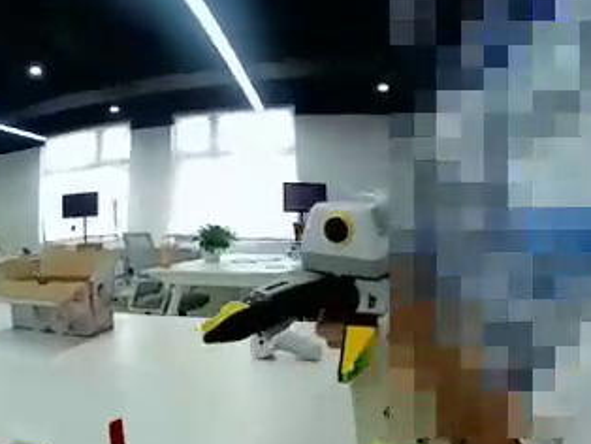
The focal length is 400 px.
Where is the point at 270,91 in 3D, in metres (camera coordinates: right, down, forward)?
(-0.267, -1.679, 4.925)

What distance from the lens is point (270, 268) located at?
2563 mm

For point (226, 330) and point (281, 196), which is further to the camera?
point (281, 196)

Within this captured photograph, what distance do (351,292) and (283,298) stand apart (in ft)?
0.214

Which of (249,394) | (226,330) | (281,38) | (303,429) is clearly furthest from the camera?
(281,38)

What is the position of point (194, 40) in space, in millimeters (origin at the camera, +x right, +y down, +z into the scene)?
(-911, -1849, 3614)

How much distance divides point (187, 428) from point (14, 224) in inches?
245.86

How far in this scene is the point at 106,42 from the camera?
3.332 metres

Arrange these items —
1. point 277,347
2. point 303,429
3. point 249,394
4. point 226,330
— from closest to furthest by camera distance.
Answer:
point 226,330
point 303,429
point 249,394
point 277,347

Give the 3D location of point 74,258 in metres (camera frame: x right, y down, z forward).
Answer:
(-0.550, 0.086, 0.881)

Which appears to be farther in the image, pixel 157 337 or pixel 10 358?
pixel 157 337

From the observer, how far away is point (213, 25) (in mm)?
2854

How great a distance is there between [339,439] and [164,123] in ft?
17.697

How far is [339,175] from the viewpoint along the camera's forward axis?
4968 mm

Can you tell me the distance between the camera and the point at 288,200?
4723mm

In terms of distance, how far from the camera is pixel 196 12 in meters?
2.608

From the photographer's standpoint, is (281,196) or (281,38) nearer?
(281,38)

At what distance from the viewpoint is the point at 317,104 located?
5119mm

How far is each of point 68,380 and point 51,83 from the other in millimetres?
4660

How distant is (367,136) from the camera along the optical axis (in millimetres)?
5043

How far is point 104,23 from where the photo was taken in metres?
3.002

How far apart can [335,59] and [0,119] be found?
14.601 ft

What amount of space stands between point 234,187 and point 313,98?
1576 millimetres
